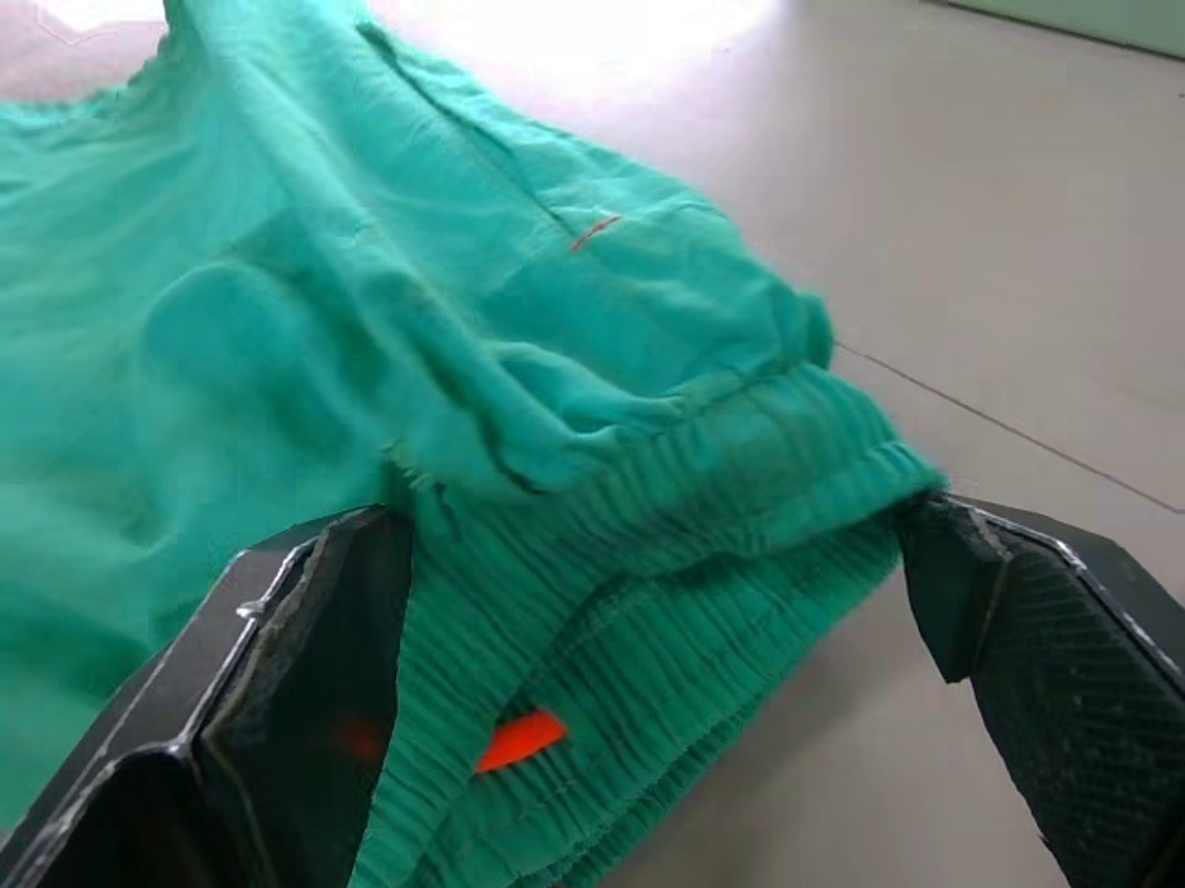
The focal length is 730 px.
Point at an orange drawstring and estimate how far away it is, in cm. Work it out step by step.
Location: (517, 740)
Endpoints: (483, 753), (561, 722)
Apparent size = √((561 − 483)² + (753 − 722)²) = 84 px
Actual size ≈ 1.2 cm
Depth = focal length × actual size ÷ apparent size = 730 × 1.2 ÷ 84 = 10.4 cm
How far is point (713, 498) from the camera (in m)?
0.097
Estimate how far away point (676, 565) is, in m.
0.104
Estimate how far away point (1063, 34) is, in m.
0.250
